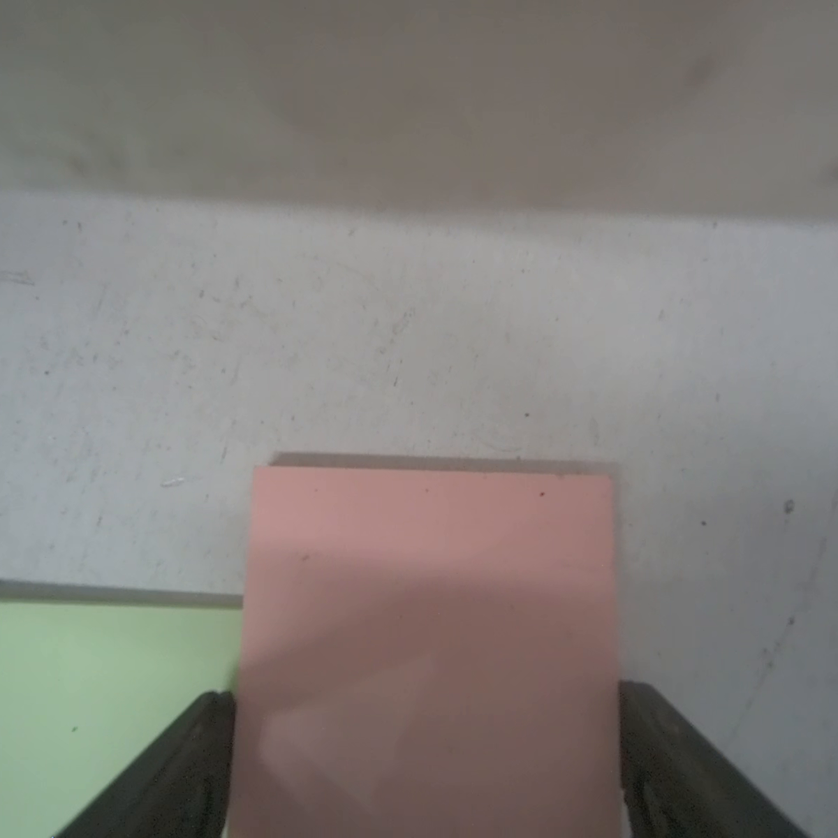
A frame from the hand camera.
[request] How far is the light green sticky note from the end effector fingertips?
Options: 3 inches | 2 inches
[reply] 3 inches
